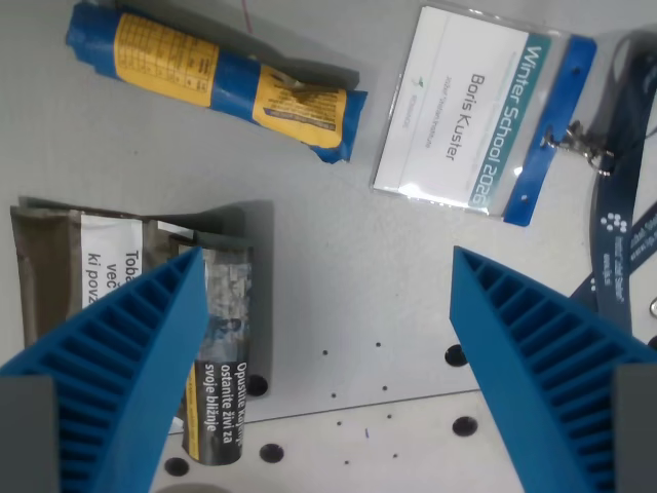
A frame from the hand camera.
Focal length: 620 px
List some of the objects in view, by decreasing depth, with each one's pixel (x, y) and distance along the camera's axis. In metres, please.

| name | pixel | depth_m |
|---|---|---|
| dark blue lanyard | [617, 248] | 0.380 |
| blue yellow wrapped roll | [129, 47] | 0.304 |

